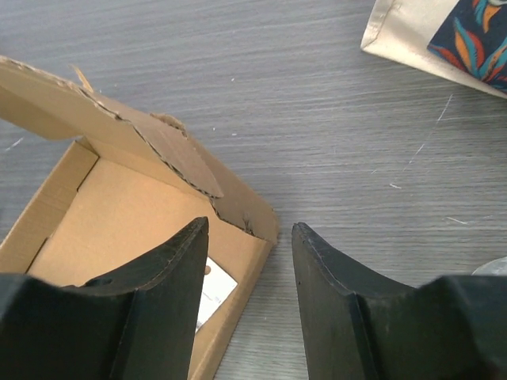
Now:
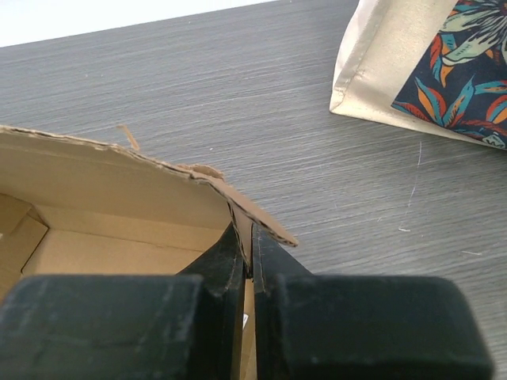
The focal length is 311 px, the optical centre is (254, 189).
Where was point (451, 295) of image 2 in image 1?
on the gripper
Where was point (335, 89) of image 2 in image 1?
[370, 23]
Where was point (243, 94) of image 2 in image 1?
[277, 22]
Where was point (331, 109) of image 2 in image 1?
[362, 47]
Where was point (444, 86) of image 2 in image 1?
[485, 31]
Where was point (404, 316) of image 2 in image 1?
on the gripper
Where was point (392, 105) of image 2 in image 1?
[427, 48]
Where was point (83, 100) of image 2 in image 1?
[130, 18]
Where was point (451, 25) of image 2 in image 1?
out of view
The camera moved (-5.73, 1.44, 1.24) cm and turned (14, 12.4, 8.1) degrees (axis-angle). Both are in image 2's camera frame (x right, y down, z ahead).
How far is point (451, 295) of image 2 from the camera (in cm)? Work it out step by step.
Match in image 1: it moves with the camera, so can't triangulate
Depth ≈ 3.4 cm
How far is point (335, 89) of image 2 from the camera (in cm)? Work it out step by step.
Match in image 1: (370, 23)
Lens distortion: small
Without the rotation = (370, 23) rotated by (-14, -12.4, -8.1) degrees = (275, 108)
Parallax in x = 275 - 335 = -60 px
Pixels from centre = 275 - 254 = 21 px
Depth = (focal length * move right - pixels from centre * move ahead) / parallax = (311 * (-5.73) - 21 * 1.24) / (-60) = (-1782.03 - 26.04) / (-60) = -1808.07 / (-60) = 30.1 cm
